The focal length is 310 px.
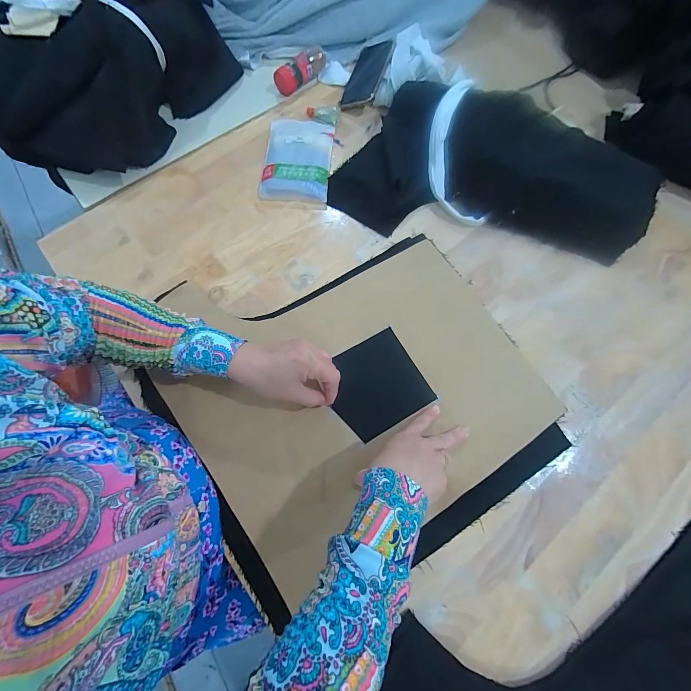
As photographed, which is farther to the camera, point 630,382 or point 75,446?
point 630,382

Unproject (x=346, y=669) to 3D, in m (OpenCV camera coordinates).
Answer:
(0.000, 0.197, 0.190)

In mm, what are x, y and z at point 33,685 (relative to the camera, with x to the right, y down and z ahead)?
(-144, 157, 144)

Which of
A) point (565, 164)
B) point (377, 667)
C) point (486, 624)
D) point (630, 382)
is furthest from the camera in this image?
point (565, 164)

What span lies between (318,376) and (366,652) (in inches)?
8.76

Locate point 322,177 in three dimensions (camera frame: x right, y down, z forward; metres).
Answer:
(-0.038, -0.281, 0.524)

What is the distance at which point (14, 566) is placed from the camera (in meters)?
0.168

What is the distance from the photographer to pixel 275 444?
1.257 ft

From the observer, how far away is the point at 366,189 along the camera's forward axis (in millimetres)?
513

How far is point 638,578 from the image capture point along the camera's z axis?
13.51 inches

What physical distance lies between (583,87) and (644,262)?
40.1 cm

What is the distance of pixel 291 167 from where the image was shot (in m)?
0.523

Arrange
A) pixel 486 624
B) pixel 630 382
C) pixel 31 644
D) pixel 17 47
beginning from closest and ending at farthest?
pixel 31 644 < pixel 486 624 < pixel 630 382 < pixel 17 47

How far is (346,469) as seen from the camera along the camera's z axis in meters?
0.374

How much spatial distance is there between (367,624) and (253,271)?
1.421 feet

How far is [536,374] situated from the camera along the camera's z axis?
41.7 centimetres

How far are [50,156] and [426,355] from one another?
704 millimetres

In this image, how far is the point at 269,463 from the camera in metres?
0.377

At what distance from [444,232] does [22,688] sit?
579mm

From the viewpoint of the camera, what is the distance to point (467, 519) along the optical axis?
1.188ft

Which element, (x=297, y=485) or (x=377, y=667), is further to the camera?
(x=297, y=485)

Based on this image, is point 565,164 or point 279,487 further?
point 565,164

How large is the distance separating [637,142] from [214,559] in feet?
2.791
